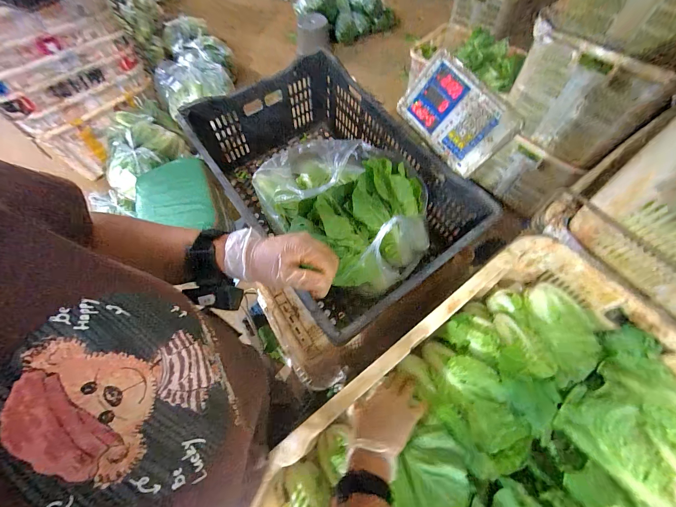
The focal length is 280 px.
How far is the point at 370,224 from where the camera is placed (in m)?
0.58

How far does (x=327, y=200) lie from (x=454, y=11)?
2.53m

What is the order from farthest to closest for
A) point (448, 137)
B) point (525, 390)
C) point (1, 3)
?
point (1, 3) > point (448, 137) > point (525, 390)

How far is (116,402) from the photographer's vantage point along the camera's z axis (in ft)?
0.57

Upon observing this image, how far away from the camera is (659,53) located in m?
0.76

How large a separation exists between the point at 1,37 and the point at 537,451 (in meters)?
2.10

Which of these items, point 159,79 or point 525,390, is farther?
point 159,79

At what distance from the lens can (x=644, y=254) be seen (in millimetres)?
462

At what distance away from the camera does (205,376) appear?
0.718 ft

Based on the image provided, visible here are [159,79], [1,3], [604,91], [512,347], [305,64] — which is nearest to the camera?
[512,347]

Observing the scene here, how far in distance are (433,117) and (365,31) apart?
2.31m

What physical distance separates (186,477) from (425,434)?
393mm

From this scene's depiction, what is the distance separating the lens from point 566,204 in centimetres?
55.8

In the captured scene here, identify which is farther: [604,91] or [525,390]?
[604,91]

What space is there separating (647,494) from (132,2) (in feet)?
10.53

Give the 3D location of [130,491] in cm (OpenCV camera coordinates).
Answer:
(-11.2, 12.9, 15.4)

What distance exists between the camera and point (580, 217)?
53.3 cm

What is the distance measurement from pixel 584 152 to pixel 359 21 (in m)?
2.10

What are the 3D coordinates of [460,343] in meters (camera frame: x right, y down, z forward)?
(0.235, 0.174, 0.546)

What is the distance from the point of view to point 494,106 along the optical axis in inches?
21.14

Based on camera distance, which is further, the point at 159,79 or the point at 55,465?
the point at 159,79

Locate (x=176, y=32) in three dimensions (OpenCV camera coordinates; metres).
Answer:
(-1.144, -1.563, 2.006)

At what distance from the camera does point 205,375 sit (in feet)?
0.72
